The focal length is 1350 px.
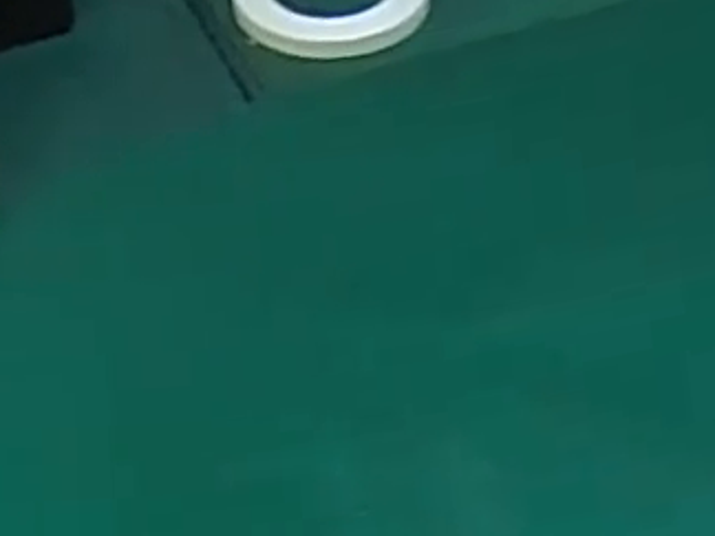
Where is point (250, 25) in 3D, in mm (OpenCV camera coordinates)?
(-65, -147, 826)

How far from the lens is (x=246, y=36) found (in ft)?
2.695

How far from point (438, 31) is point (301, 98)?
108 millimetres

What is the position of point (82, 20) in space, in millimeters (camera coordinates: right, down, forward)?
(-174, -156, 852)

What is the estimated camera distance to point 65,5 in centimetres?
83.4

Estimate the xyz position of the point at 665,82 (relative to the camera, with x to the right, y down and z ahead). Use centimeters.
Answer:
(17.3, -10.4, 78.0)

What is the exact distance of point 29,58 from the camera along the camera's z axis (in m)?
0.819

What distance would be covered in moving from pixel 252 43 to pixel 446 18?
121 mm

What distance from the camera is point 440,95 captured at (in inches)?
30.65

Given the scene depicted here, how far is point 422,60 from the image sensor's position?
80.6 centimetres

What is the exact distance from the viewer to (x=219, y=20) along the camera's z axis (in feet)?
2.760

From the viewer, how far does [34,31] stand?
832mm

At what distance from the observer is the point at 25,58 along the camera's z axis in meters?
0.819

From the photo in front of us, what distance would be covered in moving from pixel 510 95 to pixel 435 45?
2.70 inches

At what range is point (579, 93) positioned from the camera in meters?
0.776

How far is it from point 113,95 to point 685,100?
1.064 ft

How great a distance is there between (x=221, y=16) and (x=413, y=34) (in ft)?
0.393

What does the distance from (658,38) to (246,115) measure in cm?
24.8
